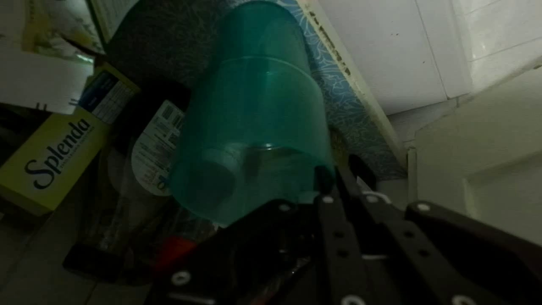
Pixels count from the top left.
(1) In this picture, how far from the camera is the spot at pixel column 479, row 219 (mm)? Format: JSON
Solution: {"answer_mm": 231}
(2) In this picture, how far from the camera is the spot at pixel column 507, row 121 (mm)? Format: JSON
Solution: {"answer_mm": 242}
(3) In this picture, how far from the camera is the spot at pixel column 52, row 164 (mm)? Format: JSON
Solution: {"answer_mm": 260}
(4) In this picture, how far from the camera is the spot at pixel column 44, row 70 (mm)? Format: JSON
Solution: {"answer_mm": 142}
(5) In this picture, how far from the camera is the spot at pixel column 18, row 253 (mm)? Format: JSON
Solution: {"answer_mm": 302}
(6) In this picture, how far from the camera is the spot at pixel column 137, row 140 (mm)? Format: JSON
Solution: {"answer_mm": 274}
